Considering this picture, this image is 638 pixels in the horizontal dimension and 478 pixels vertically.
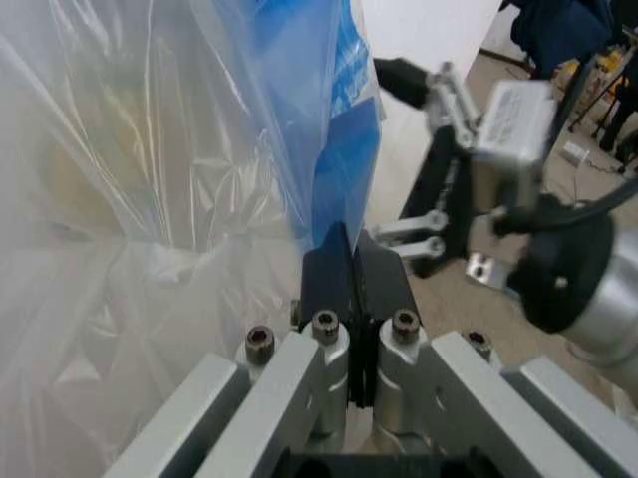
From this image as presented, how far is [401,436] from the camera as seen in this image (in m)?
0.10

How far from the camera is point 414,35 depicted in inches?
19.37

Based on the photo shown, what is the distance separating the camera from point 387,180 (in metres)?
0.68

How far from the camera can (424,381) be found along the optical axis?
3.22 inches

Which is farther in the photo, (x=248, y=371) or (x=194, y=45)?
(x=194, y=45)

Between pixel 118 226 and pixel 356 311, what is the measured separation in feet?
1.15

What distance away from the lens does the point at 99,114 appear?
293mm

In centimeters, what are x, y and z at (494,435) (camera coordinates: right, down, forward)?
(3.4, 2.8, 6.2)

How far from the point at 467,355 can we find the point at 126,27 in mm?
315

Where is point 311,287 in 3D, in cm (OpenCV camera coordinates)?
(-0.2, 1.1, 10.8)

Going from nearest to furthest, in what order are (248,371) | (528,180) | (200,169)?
(248,371)
(528,180)
(200,169)

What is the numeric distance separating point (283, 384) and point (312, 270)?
4.8 centimetres

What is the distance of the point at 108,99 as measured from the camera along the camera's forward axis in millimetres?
290

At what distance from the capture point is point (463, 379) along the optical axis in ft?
0.23

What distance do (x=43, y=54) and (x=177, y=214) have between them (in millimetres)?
166

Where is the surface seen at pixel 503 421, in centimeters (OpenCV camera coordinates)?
(3.6, 2.5, 6.1)

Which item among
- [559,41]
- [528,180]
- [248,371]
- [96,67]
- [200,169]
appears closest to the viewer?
[248,371]

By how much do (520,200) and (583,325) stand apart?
9.5cm

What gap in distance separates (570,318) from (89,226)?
1.464 feet

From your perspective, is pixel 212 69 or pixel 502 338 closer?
pixel 212 69

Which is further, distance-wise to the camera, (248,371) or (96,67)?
(96,67)

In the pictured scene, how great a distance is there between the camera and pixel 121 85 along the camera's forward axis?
289 millimetres

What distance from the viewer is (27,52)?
24.7cm
